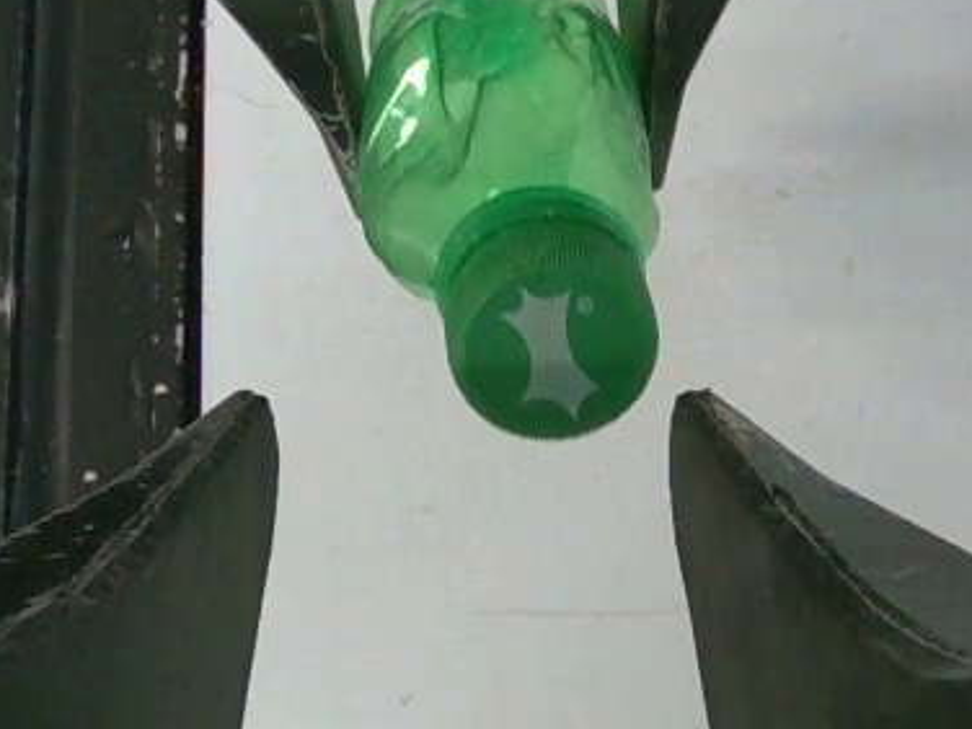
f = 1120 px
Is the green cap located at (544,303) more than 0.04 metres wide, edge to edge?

No.

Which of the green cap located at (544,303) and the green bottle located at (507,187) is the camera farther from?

The green bottle.

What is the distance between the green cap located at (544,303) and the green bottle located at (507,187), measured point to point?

3.1 centimetres.

